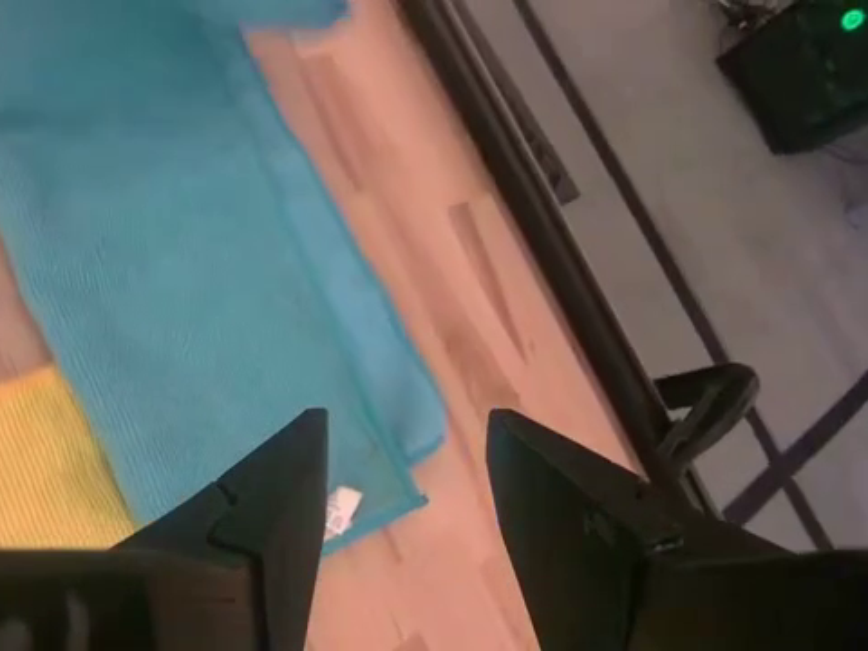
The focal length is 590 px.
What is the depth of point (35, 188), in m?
0.263
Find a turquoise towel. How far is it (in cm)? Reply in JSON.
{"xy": [203, 295], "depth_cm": 28.0}
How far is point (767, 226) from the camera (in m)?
2.042
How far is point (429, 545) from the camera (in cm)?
29.2
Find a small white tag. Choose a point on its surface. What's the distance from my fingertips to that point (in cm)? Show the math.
Where the fingertips would meet: pixel (412, 427), depth ≈ 10.9 cm
Small white tag: pixel (344, 500), depth ≈ 26.9 cm
Forward = object depth - fingertip depth = 26.9 - 10.9 = 16.0 cm
Right of the fingertips ≈ -1.6 cm
Down from the fingertips ≈ 6.1 cm
Total distance = √(forward² + right² + down²) = √(16.0² + (-1.6)² + 6.1²) = 17.2 cm
